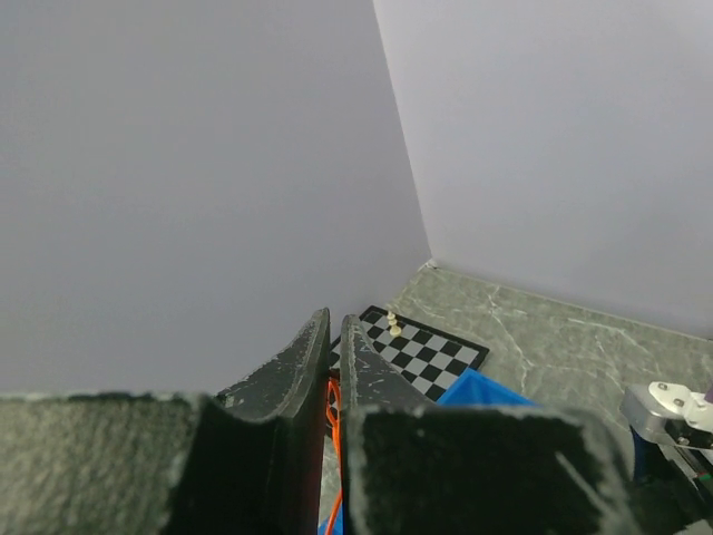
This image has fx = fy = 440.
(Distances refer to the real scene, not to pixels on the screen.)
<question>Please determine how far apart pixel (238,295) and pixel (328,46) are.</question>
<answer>approx. 0.481 meters</answer>
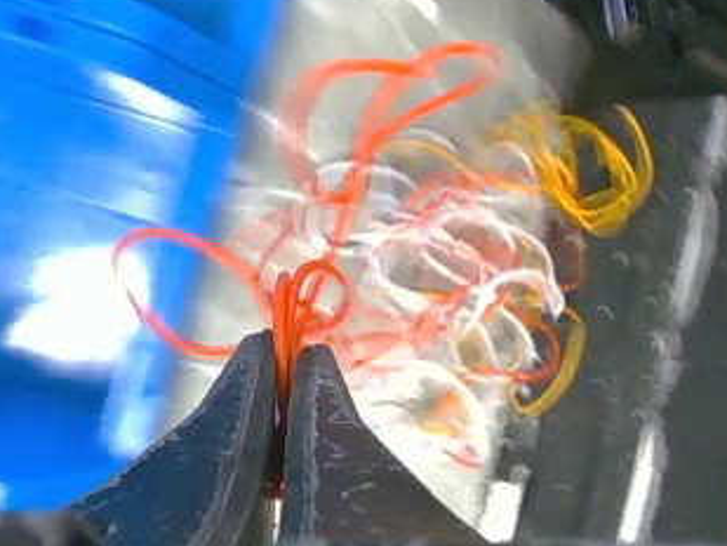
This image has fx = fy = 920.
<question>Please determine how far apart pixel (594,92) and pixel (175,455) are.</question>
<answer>approx. 0.310 meters</answer>
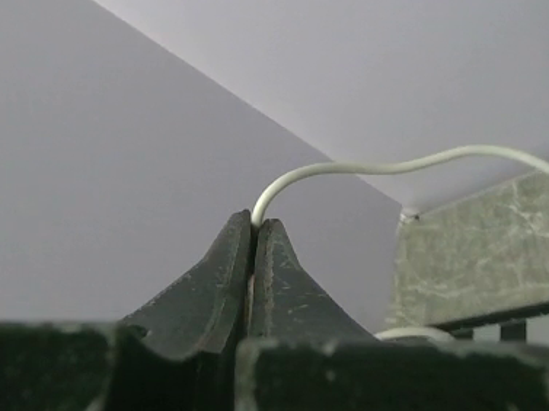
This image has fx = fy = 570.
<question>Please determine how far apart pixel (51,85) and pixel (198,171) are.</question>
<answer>approx. 0.209 meters</answer>
